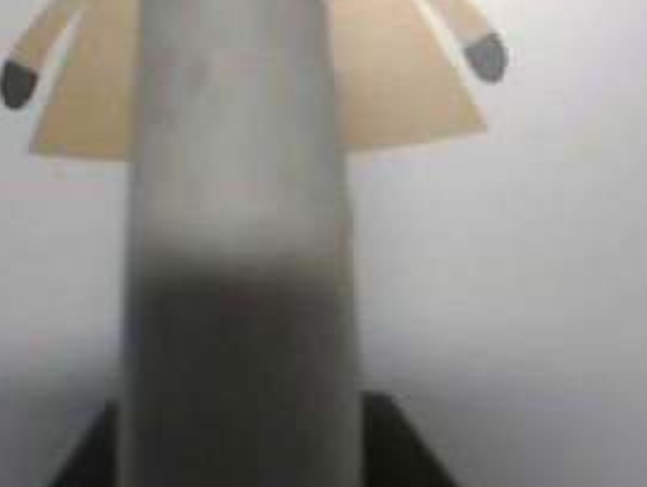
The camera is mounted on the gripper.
**Question:** How far off is the spot at pixel (629,58) from whoever took this picture?
A. 6.0 inches
B. 10.2 inches
C. 3.5 inches
**Answer:** A

**Question:** What depth would a depth sensor at the camera report for the spot at pixel (586,445)?
A. 6.1 inches
B. 3.8 inches
**Answer:** A

**Question:** If I'm looking through this camera, how far away is the spot at pixel (58,118)?
A. 2.1 inches
B. 3.6 inches
C. 6.1 inches
**Answer:** C

**Question:** How far does the spot at pixel (249,247) lie from the point of view of this shot?
A. 3.4 inches
B. 2.2 inches
**Answer:** A

